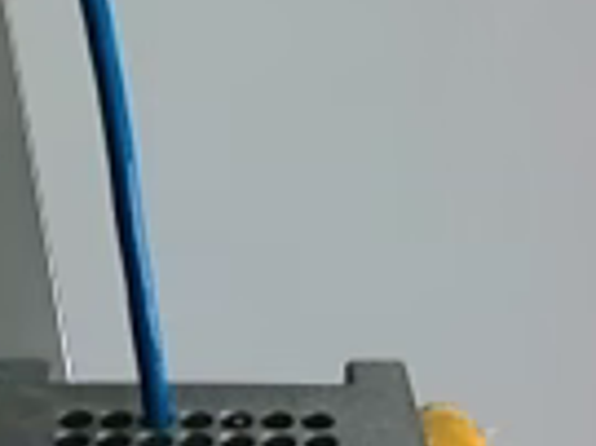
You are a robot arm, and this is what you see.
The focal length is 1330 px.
> For the log: distance between the surface at (496, 302) and the surface at (253, 41)? Report lengths in metres. Just the number.
0.290
> In this image, is the surface at (333, 46) over 0.8 metres away from the camera?
Yep.
> Range to the surface at (576, 328)? Report lengths in metres. Just the number.
1.121
> Tell me the distance from the viewpoint to the surface at (593, 399). Report lengths in metres. Just the number.
1.123
> How far does the camera sit from the surface at (253, 41)? Report lengths in metres. Just the number.
1.025
> What's the depth of the surface at (518, 15) in this frame? Report lengths in metres. Just the number.
1.124
